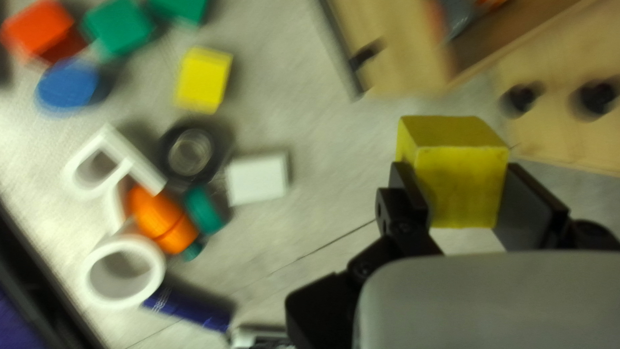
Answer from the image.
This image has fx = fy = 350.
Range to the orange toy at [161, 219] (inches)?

12.0 in

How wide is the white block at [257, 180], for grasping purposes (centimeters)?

6.1 cm

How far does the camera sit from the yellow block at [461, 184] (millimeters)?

147 mm

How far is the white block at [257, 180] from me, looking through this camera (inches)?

12.9 in

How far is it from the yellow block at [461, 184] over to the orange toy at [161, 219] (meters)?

0.254 m

